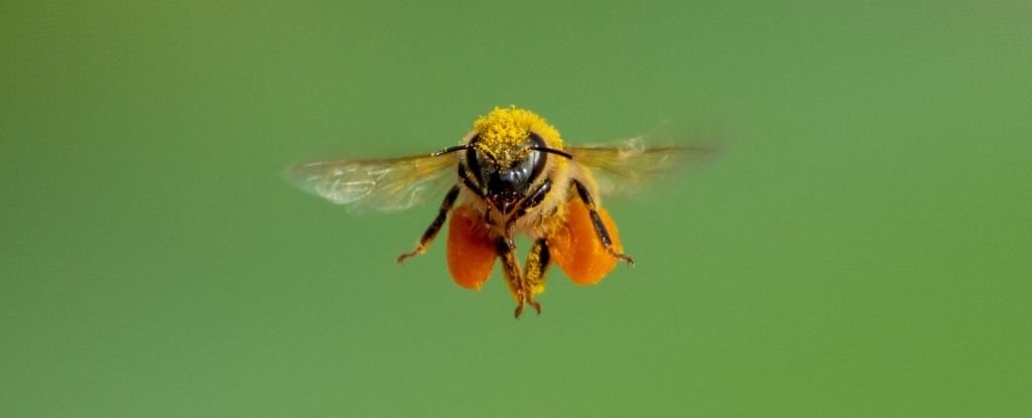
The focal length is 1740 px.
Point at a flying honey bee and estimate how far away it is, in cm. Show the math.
Pixel: (507, 199)
Edges: (287, 174), (707, 153)
Apparent span = √((707 − 287)² + (174 − 153)²) = 421 px
Actual span ≈ 1.9 cm
Distance from the camera = focal length × actual span ÷ apparent span = 1740 × 1.9 ÷ 421 = 7.9 cm
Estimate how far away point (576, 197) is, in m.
0.08
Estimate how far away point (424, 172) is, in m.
0.08
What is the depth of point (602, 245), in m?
0.08
